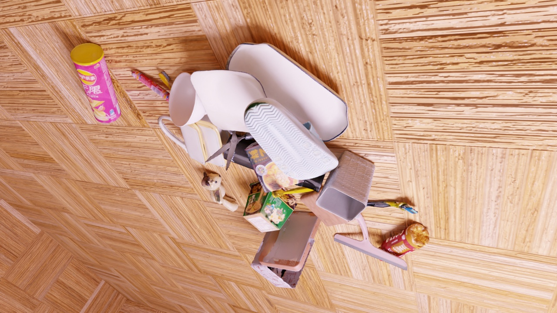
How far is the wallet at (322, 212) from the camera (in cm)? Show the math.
Opposite edges: (306, 193), (339, 224)
Physical span: about 11.8 cm
Apparent span = sqrt((339 - 306)^2 + (224 - 193)^2) = 45 px
Focal length: about 400 px
Distance from the camera = focal length * physical span / apparent span = 400 * 11.8 / 45 = 104.9 cm
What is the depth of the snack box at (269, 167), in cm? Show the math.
Opposite edges: (246, 147), (290, 186)
Physical span: about 12.9 cm
Apparent span = sqrt((290 - 246)^2 + (186 - 147)^2) = 59 px
Distance from the camera = focal length * physical span / apparent span = 400 * 12.9 / 59 = 87.5 cm
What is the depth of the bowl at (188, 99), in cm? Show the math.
Opposite edges: (177, 75), (197, 122)
Physical span: about 11.1 cm
Apparent span = sqrt((197 - 177)^2 + (122 - 75)^2) = 51 px
Distance from the camera = focal length * physical span / apparent span = 400 * 11.1 / 51 = 87.1 cm
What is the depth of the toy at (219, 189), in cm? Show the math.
Opposite edges: (204, 171), (233, 211)
Physical span: about 14.8 cm
Apparent span = sqrt((233 - 204)^2 + (211 - 171)^2) = 49 px
Distance from the camera = focal length * physical span / apparent span = 400 * 14.8 / 49 = 120.8 cm
